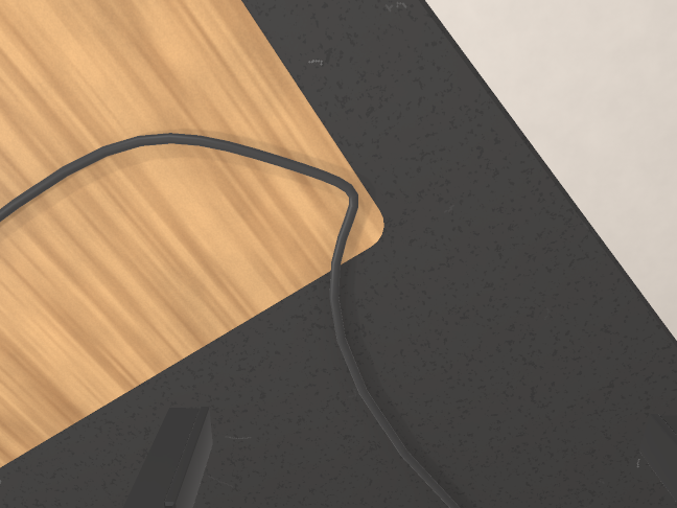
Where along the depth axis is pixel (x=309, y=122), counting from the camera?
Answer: 196 mm.
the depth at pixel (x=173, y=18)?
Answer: 183 mm.
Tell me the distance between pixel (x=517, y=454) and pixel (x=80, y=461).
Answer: 219 mm.
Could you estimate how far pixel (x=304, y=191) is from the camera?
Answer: 207 mm.
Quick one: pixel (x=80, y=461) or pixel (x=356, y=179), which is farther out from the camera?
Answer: Pixel (x=80, y=461).
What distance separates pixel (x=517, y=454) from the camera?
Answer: 257 mm.
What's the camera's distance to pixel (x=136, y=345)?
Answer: 236 mm.
